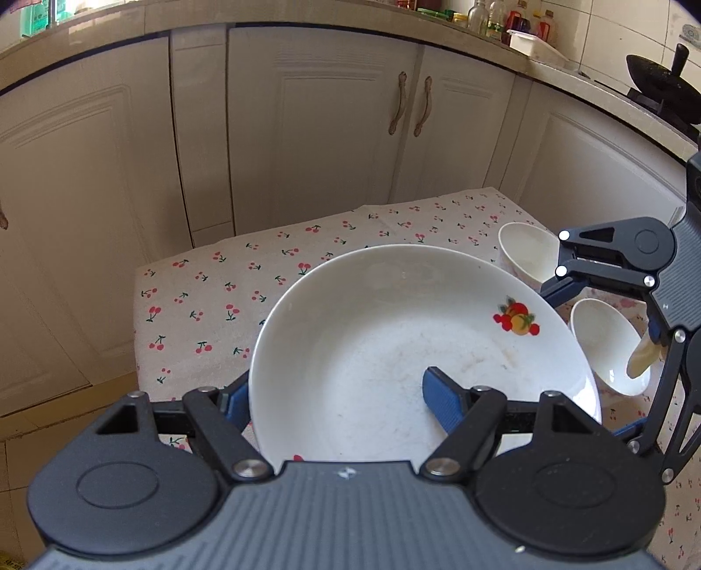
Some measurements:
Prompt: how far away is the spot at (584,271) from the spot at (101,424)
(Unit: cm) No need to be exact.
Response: 24 cm

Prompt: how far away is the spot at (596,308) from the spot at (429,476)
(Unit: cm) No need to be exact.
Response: 30 cm

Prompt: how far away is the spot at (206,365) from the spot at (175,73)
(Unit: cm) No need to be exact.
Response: 41 cm

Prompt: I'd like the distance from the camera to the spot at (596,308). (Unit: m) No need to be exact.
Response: 0.25 m

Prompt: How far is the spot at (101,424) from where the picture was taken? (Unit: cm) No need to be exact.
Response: 7 cm

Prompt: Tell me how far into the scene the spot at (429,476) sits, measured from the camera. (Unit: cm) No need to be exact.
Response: 6 cm

